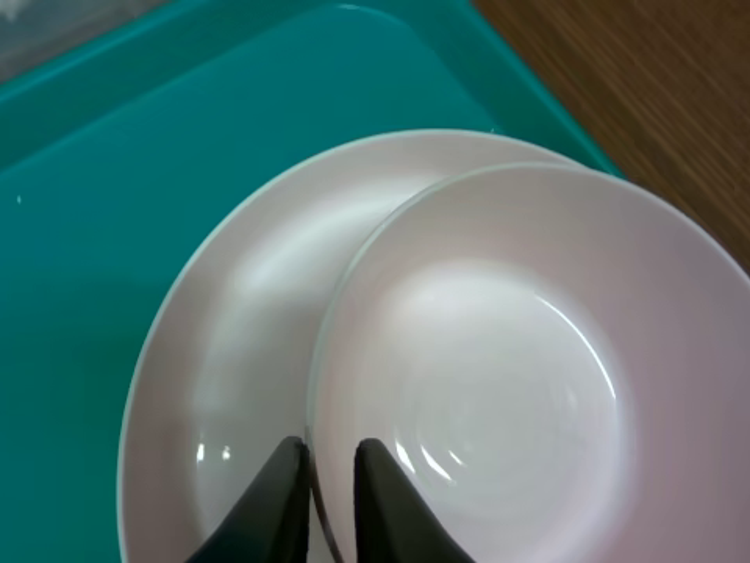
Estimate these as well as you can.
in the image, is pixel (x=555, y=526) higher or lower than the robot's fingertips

Lower

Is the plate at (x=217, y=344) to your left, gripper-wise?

Yes

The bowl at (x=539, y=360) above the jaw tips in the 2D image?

Yes

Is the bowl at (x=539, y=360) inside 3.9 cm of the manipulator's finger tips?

No

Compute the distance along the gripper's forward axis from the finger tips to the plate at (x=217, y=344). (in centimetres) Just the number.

4.8

